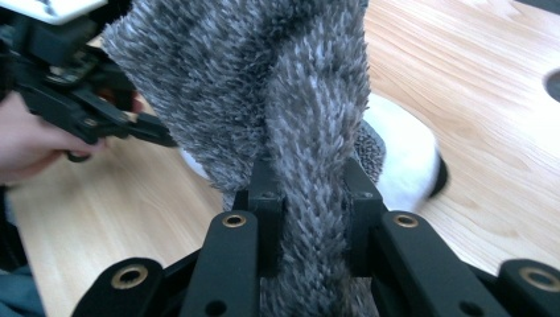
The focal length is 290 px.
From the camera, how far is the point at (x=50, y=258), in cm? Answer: 29.9 cm.
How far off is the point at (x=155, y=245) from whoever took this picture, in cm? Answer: About 28.2 cm.
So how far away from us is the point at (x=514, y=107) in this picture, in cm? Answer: I'd estimate 27.6 cm.
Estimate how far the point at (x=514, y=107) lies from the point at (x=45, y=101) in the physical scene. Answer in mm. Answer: Close to 405 mm.
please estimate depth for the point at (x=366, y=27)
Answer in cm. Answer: It's roughly 36.4 cm from the lens.
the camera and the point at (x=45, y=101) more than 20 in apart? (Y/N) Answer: N.
